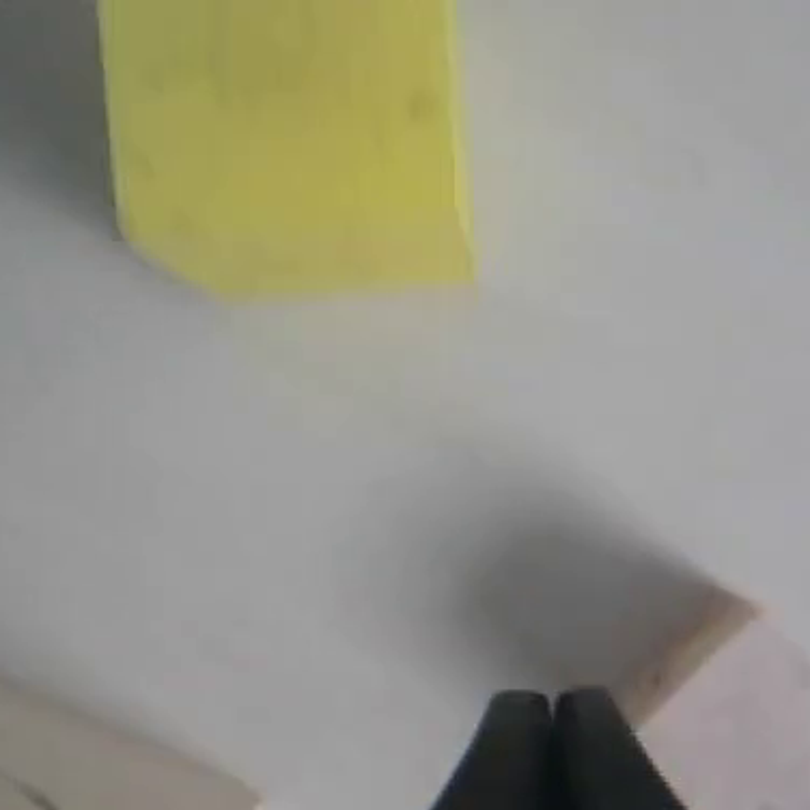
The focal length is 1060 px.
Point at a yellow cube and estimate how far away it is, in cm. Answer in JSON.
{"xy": [287, 130], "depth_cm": 18.4}
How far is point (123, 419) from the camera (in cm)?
24.8
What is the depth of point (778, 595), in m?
0.250
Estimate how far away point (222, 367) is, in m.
0.247
